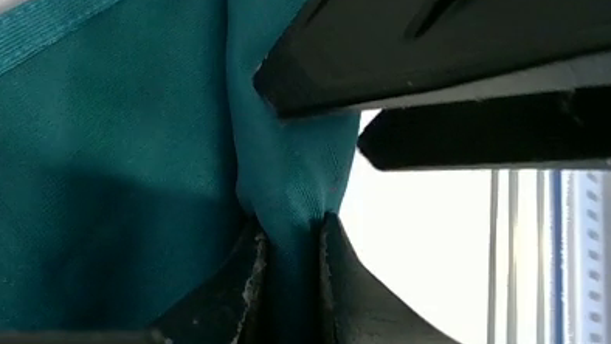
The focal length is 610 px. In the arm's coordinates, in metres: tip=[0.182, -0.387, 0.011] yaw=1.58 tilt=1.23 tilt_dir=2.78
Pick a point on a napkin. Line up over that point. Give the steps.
Napkin: pixel (72, 166)
Going straight down, the gripper lands at: (265, 230)
Offset right in the picture ≈ -0.055 m
Offset up in the picture ≈ 0.010 m
Picture right, in the arm's axes = (cos(yaw), sin(yaw)) = (cos(1.58), sin(1.58)) = (-0.009, 1.000)
Picture up, in the arm's axes = (-sin(yaw), cos(yaw)) = (-1.000, -0.009)
Move = offset right * picture right + offset up * picture up = -0.055 * (-0.009, 1.000) + 0.010 * (-1.000, -0.009) = (-0.010, -0.055) m
Target = tip + move = (0.182, -0.387) + (-0.010, -0.055) = (0.172, -0.442) m
Length of the move = sqrt((-0.010)^2 + (-0.055)^2) = 0.056 m
Lined up already (within 0.02 m)? 0.056 >= 0.02, so no
